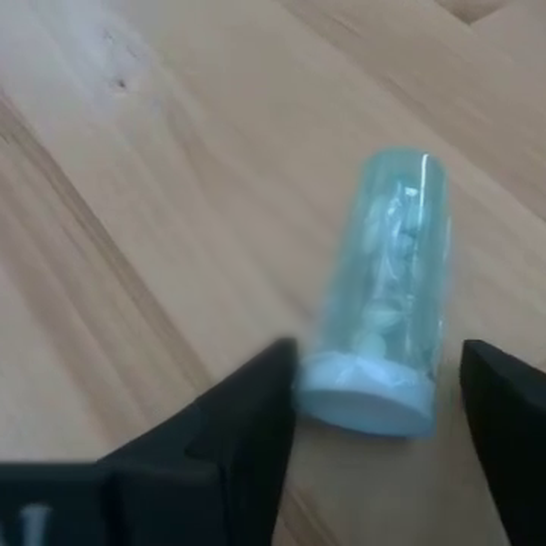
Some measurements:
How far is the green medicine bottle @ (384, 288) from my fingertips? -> I'd put it at 0.018 meters.
